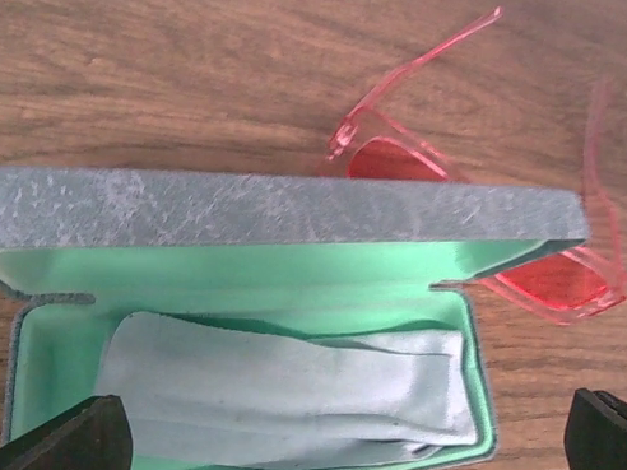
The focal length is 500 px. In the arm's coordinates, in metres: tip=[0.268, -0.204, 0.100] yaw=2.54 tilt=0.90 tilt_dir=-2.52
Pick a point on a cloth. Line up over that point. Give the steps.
Cloth: at (210, 395)
Where the gripper would land: (252, 434)
Gap right in the picture ≈ -0.015 m
Gap up in the picture ≈ 0.011 m
Picture right, in the arm's axes = (cos(yaw), sin(yaw)) = (cos(2.54), sin(2.54)) = (-0.824, 0.566)
Picture up, in the arm's axes = (-sin(yaw), cos(yaw)) = (-0.566, -0.824)
Move = gap right · picture right + gap up · picture up = -0.015 · (-0.824, 0.566) + 0.011 · (-0.566, -0.824) = (0.006, -0.018) m
New position = tip + move = (0.268, -0.204) + (0.006, -0.018) = (0.274, -0.222) m
Length of the move = √(0.006² + (-0.018)²) = 0.019 m
Lined up before moving (within 0.02 m)? 0.019 < 0.02, so yes
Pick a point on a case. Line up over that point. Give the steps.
Case: at (268, 280)
Where the gripper would land: (252, 434)
Gap right in the picture ≈ -0.003 m
Gap up in the picture ≈ 0.047 m
Picture right, in the arm's axes = (cos(yaw), sin(yaw)) = (cos(2.54), sin(2.54)) = (-0.824, 0.566)
Picture up, in the arm's axes = (-sin(yaw), cos(yaw)) = (-0.566, -0.824)
Move = gap right · picture right + gap up · picture up = -0.003 · (-0.824, 0.566) + 0.047 · (-0.566, -0.824) = (-0.024, -0.040) m
New position = tip + move = (0.268, -0.204) + (-0.024, -0.040) = (0.244, -0.244) m
Length of the move = √((-0.024)² + (-0.040)²) = 0.047 m
Lined up before moving (within 0.02 m)? 0.047 ≥ 0.02, so no
